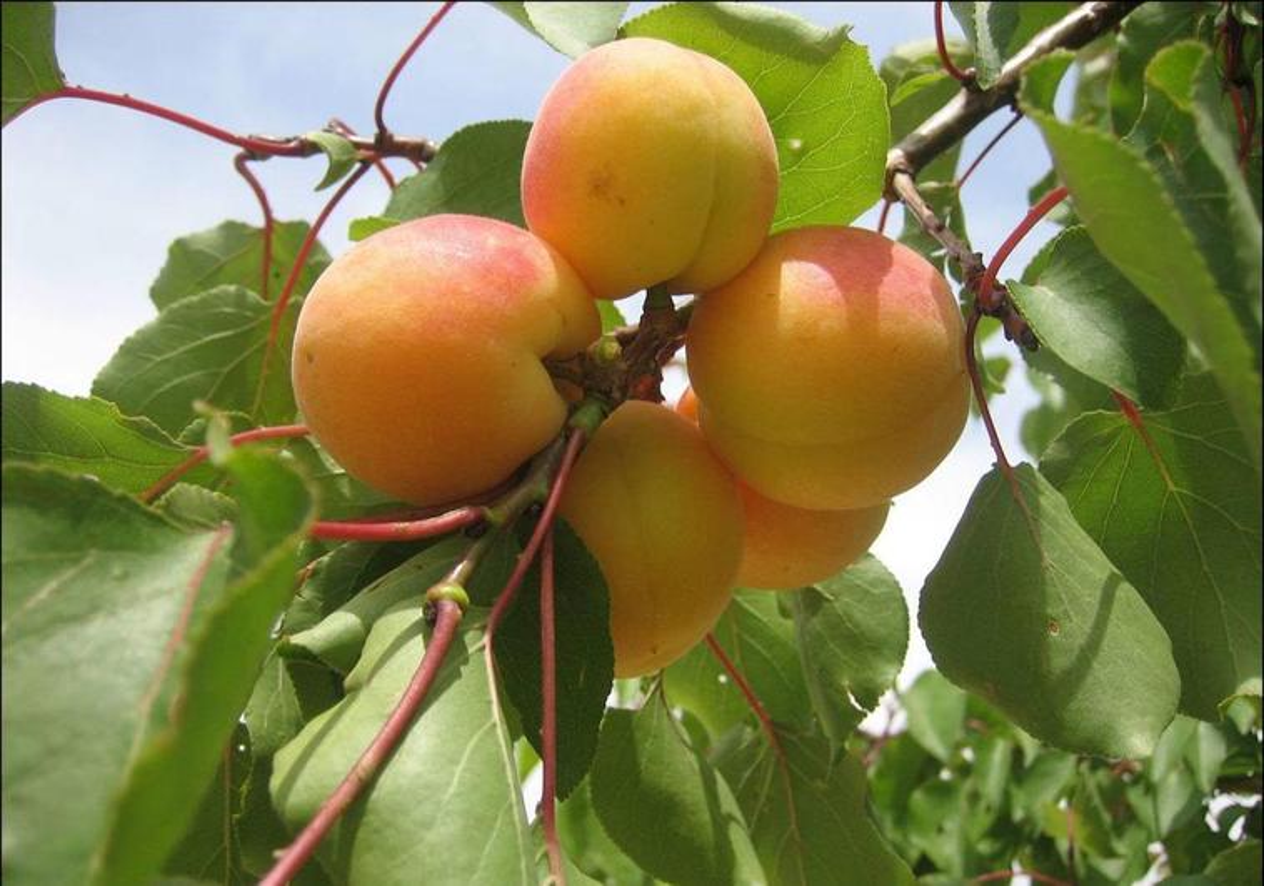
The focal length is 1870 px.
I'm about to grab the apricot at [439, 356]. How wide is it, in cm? 4.5 centimeters
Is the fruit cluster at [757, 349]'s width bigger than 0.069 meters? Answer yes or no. yes
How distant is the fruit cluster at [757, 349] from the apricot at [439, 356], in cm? 5.0 centimeters
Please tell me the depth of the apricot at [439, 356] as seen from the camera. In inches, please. 10.7 inches
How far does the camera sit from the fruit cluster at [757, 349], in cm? 28.8 centimeters
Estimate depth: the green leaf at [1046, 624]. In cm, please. 29.2 centimeters
